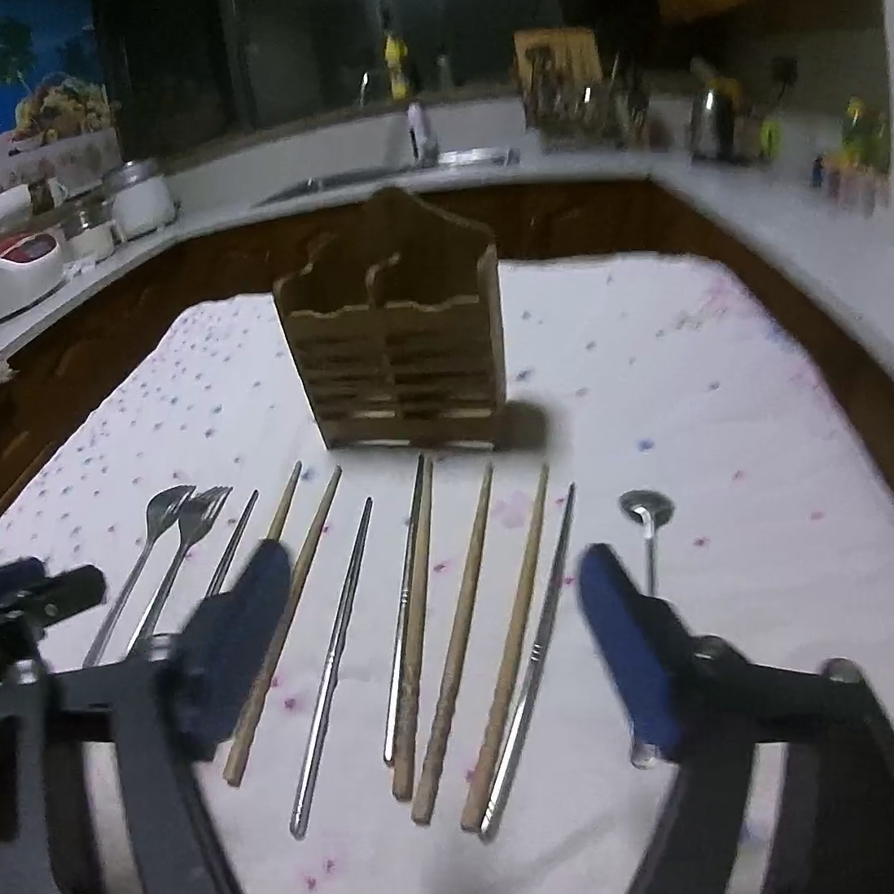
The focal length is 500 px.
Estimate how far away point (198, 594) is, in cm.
28.7
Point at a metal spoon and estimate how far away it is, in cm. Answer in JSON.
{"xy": [160, 514], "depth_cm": 35.5}
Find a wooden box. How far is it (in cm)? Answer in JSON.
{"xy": [391, 319], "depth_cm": 32.2}
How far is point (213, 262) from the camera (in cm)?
142.6
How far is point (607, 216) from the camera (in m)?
1.199
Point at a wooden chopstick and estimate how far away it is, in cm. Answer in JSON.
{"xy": [477, 797], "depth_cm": 17.0}
